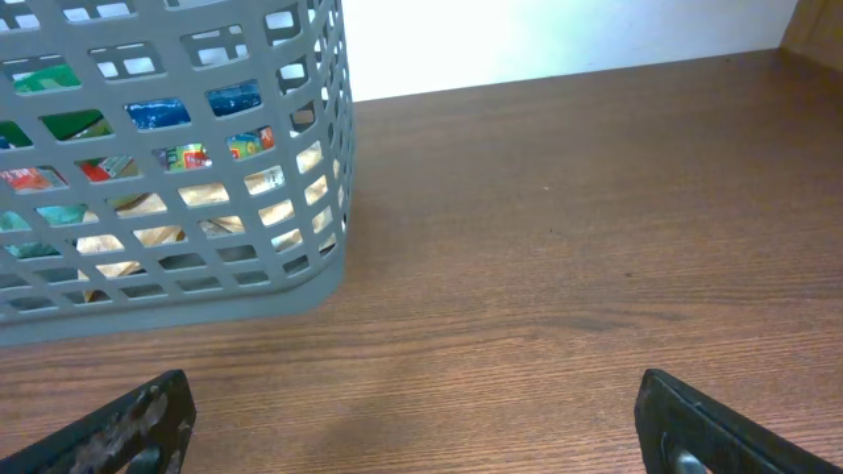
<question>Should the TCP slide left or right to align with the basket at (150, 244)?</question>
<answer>Left, I think.</answer>
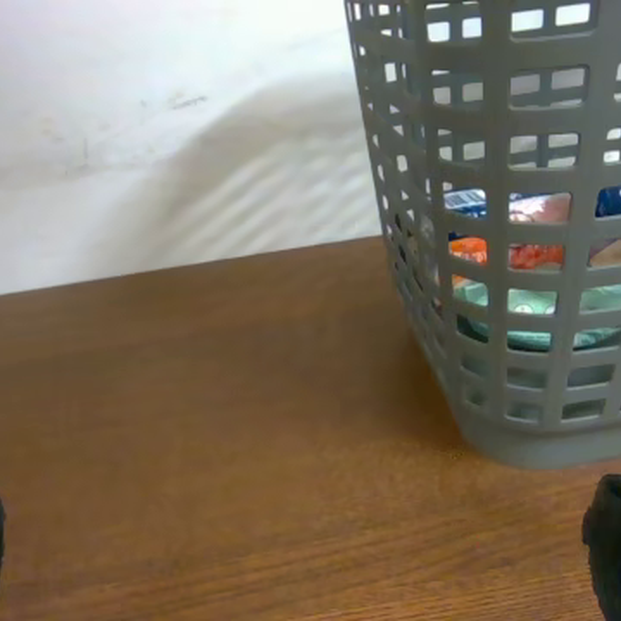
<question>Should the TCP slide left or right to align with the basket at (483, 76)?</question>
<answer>Right, I think.</answer>
